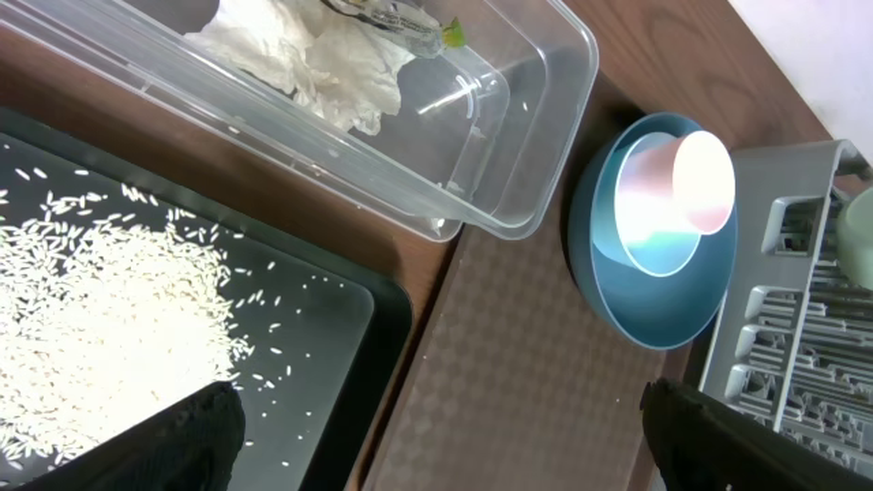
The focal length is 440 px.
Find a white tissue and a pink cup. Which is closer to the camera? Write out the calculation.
White tissue: pixel (319, 55), depth: about 24.0 cm
Pink cup: pixel (677, 186), depth: about 31.1 cm
Compare the depths: 24.0 < 31.1
Closer: white tissue
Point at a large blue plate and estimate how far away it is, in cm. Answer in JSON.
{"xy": [659, 308], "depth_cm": 41.2}
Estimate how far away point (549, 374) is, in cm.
37.9
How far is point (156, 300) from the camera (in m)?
0.24
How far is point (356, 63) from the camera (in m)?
0.25
